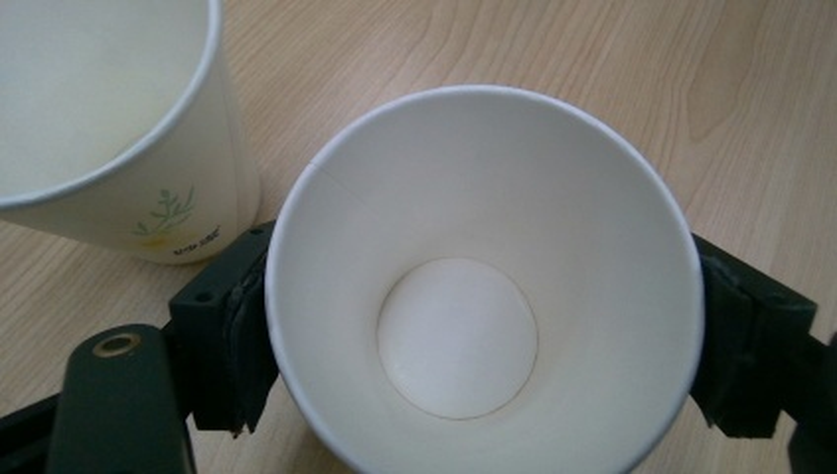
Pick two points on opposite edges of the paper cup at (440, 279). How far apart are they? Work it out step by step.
Physical size ≈ 7.4 cm
Edges: (267, 279), (699, 279)
Size in pixels = 699 - 267 = 432 px
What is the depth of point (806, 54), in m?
0.211
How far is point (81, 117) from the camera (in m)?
0.130
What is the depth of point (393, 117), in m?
0.085
